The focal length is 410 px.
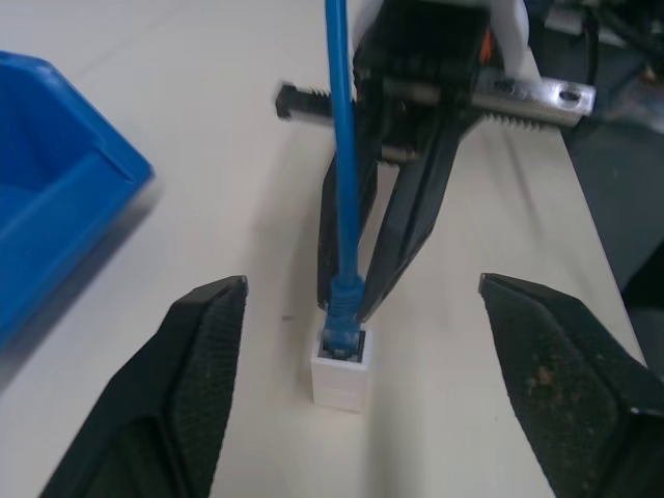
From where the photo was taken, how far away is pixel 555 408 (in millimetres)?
71

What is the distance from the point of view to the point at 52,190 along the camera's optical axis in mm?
171

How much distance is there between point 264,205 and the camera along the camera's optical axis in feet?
0.80

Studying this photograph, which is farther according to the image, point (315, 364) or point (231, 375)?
point (315, 364)

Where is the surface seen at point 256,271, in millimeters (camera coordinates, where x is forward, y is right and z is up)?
(213, -39, -11)

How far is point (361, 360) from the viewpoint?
0.455ft

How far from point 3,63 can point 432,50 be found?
19.7 centimetres

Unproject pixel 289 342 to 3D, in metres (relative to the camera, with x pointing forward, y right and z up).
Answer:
(0.183, -0.019, -0.041)

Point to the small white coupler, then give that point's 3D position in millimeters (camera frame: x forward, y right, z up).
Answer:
(340, 375), at (142, 3, -43)

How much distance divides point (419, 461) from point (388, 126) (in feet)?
0.41

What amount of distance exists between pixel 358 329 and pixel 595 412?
0.237ft

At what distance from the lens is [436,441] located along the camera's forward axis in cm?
15.9

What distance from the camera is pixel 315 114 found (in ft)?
0.49

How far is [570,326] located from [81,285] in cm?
21.1

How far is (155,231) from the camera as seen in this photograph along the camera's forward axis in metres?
0.23

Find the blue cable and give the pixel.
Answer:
(340, 155)

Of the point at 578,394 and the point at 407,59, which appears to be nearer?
the point at 578,394

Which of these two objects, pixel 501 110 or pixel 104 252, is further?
pixel 104 252

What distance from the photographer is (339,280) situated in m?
0.11
